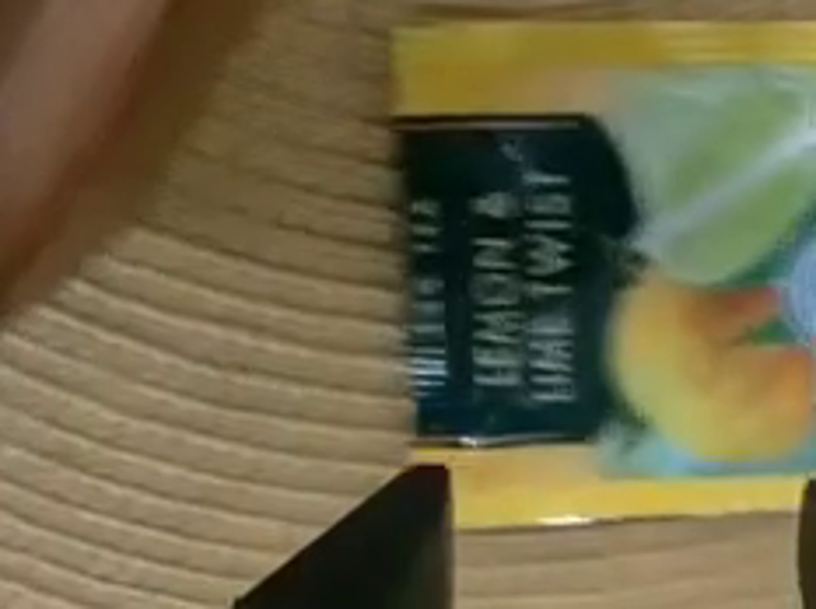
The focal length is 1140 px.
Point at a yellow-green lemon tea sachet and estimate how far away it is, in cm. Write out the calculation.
Pixel: (705, 187)
Endpoints: (710, 26), (710, 512)
Apparent size = 512 - 26 = 486 px
True size: about 6.5 cm
Depth = focal length * true size / apparent size = 1140 * 6.5 / 486 = 15.2 cm
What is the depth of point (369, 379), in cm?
15.0
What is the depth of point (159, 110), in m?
0.137
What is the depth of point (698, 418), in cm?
15.2
